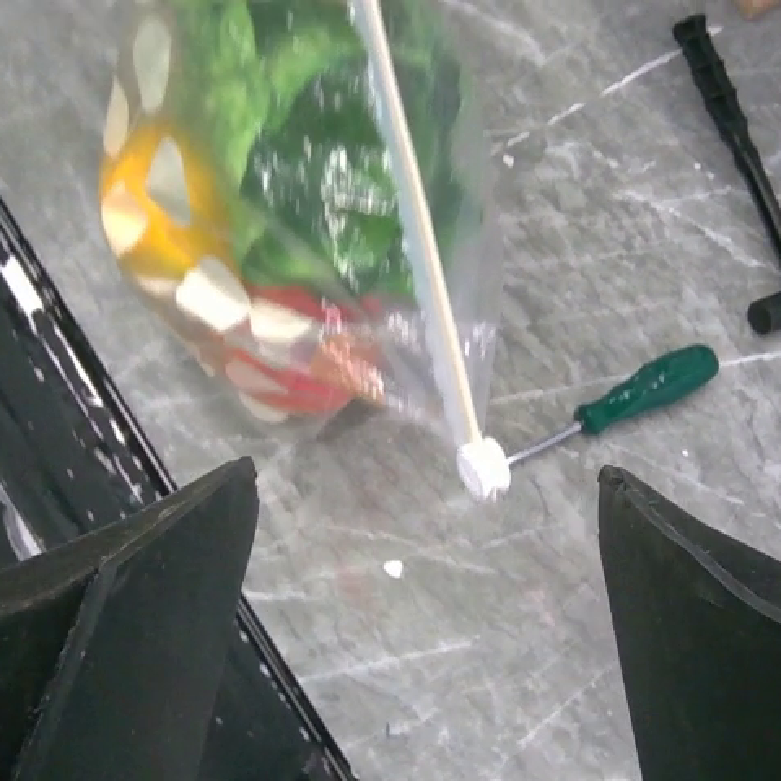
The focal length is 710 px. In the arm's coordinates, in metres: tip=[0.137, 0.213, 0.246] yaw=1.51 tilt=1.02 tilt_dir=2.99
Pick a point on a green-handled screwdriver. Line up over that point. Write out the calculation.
Green-handled screwdriver: pixel (669, 378)
Where the gripper would land: (381, 483)
Error right in the image ≈ 0.159 m
Error up in the image ≈ 0.058 m
Image right, in the arm's axes = (cos(yaw), sin(yaw)) = (cos(1.51), sin(1.51)) = (0.061, 0.998)
Image up, in the arm's axes = (-sin(yaw), cos(yaw)) = (-0.998, 0.061)
Move = error right × image right + error up × image up = 0.159 × (0.061, 0.998) + 0.058 × (-0.998, 0.061) = (-0.048, 0.162) m
Goal = tip + move = (0.137, 0.213) + (-0.048, 0.162) = (0.089, 0.375) m
Distance to move = √((-0.048)² + 0.162²) = 0.169 m
Lined up to begin with (within 0.02 m)? 0.169 ≥ 0.02, so no
